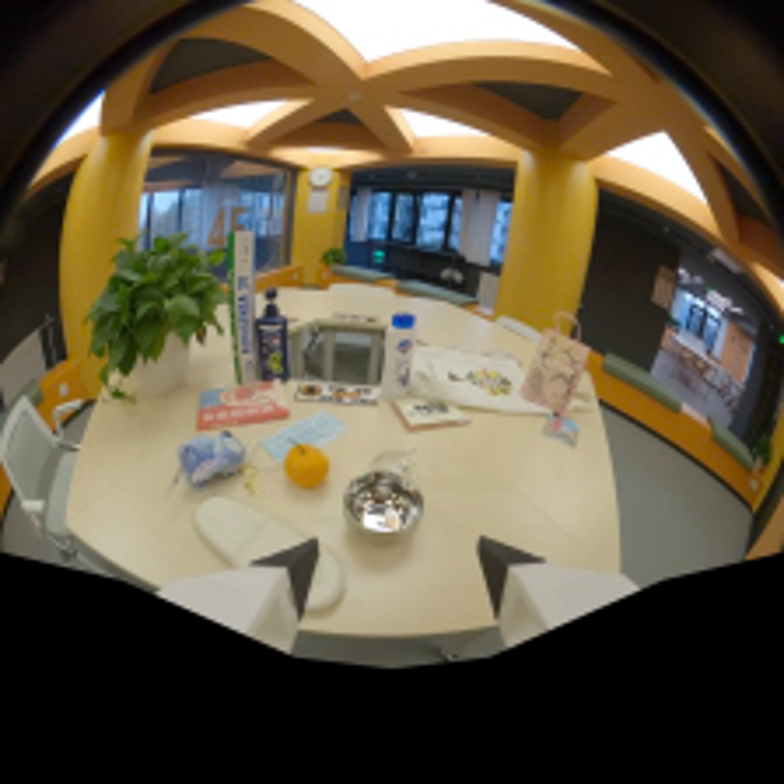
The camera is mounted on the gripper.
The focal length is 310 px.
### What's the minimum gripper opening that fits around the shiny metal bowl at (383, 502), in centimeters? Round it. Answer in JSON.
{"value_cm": 11}

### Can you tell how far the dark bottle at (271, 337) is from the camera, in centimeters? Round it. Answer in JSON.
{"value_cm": 68}

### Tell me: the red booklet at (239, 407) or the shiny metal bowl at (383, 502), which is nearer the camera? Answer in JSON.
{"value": "shiny metal bowl"}

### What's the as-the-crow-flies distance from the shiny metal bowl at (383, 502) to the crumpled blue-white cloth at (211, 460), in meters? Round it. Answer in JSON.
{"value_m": 0.28}

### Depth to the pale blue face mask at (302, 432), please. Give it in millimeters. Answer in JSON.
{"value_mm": 598}

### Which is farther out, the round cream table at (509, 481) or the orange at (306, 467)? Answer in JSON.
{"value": "round cream table"}

